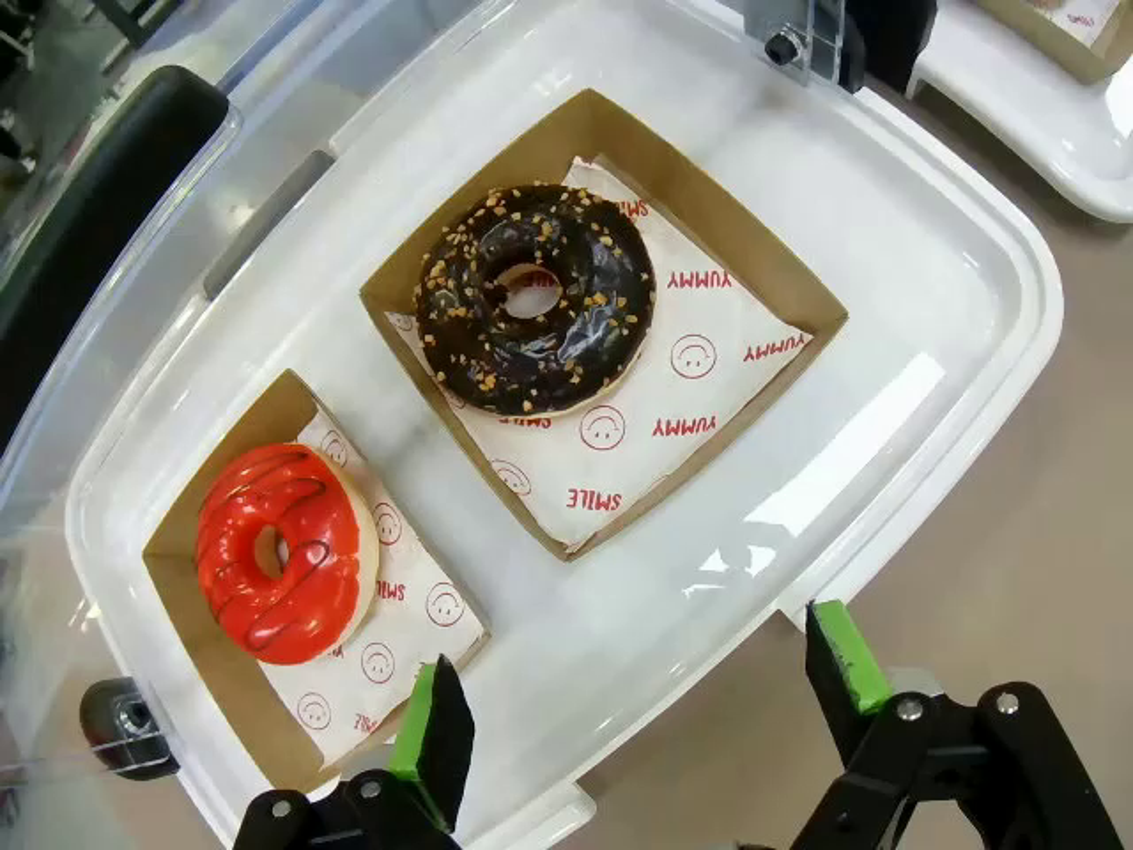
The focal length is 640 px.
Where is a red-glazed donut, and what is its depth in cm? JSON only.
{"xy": [289, 618], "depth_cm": 23.6}
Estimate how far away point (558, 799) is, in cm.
21.2
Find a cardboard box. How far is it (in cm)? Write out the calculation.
Location: (592, 128)
Opposite edges: (466, 184), (719, 454)
Apparent span = √((719 − 466)² + (454 − 184)²) = 370 px
True span ≈ 14.7 cm
Distance from the camera = focal length × true span / apparent span = 640 × 14.7 / 370 = 25.4 cm
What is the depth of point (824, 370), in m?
0.230
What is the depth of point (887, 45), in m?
0.221
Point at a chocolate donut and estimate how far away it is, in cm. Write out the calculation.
Location: (514, 367)
Opposite edges: (415, 300), (654, 300)
Apparent span = 654 − 415 = 239 px
True span ≈ 9.3 cm
Distance from the camera = focal length × true span / apparent span = 640 × 9.3 / 239 = 24.9 cm
